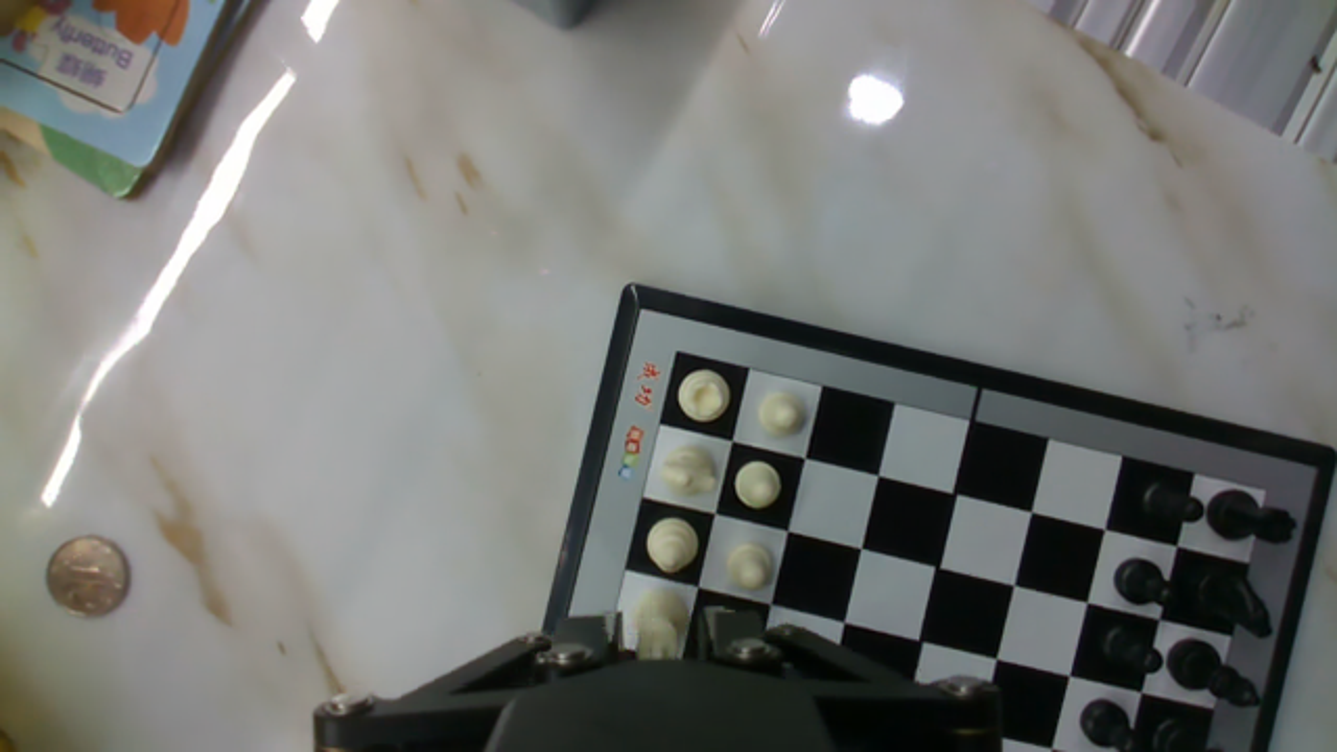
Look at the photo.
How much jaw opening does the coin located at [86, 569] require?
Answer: 2.6 centimetres
